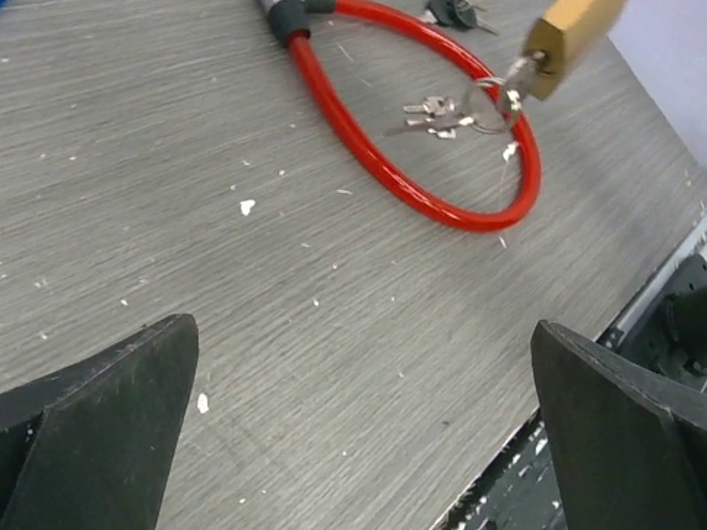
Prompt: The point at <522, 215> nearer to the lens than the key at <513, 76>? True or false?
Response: False

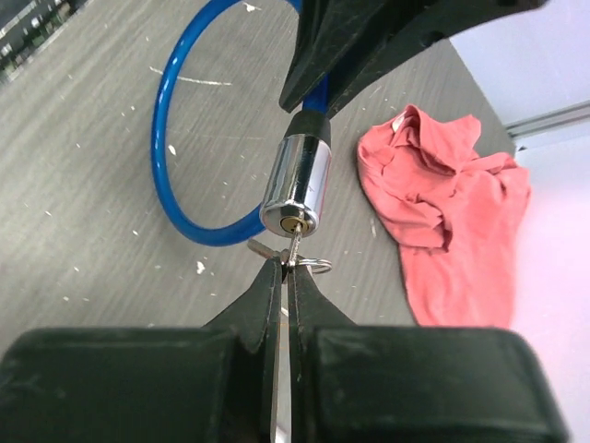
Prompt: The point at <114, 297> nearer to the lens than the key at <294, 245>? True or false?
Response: False

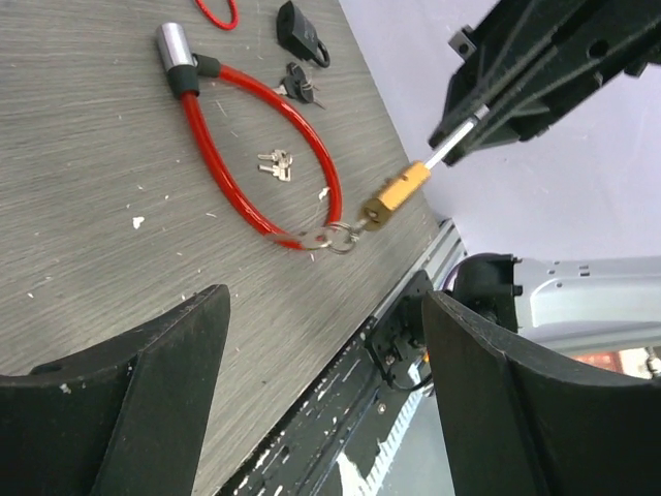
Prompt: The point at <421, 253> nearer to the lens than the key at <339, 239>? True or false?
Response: False

